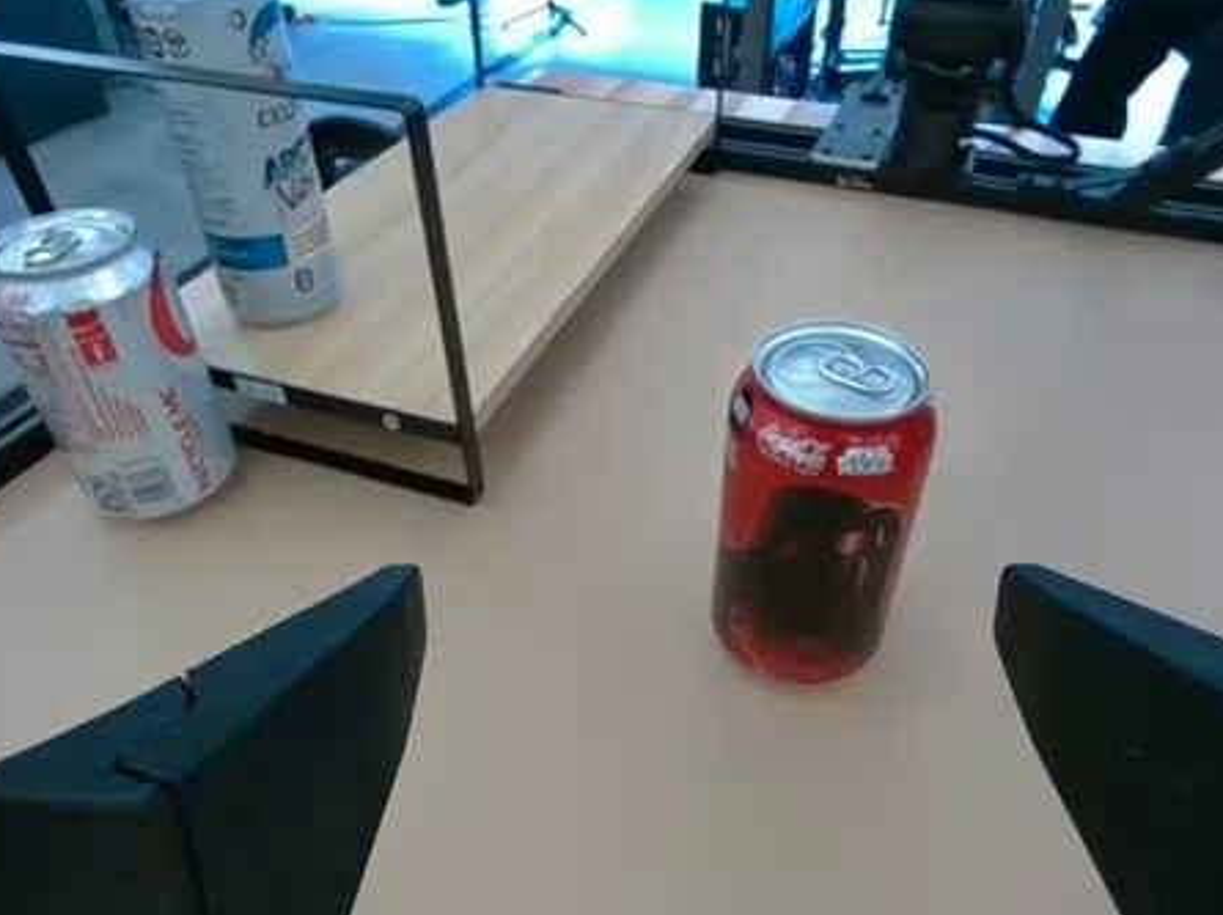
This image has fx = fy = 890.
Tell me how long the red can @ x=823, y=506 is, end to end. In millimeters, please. Maybe 131 mm.
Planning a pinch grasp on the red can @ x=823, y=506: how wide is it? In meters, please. I'd say 0.063 m.
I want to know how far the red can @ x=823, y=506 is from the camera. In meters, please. Estimated at 0.276 m.
